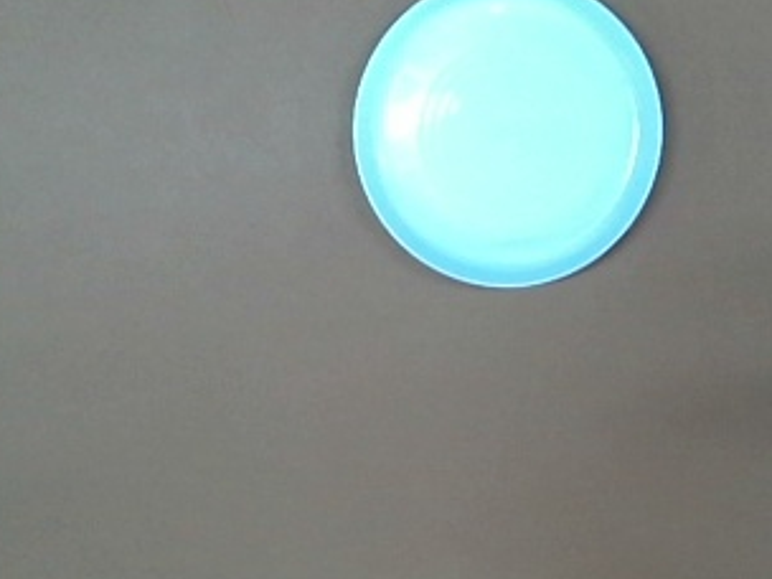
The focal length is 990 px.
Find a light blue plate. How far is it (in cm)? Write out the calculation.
Location: (509, 125)
Edge pixels: (354, 129), (661, 129)
Size in pixels = 661 - 354 = 307 px
Real size: about 18.4 cm
Distance = focal length * real size / size in pixels = 990 * 18.4 / 307 = 59.3 cm
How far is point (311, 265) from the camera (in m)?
0.63
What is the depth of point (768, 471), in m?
0.63
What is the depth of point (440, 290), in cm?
62.4
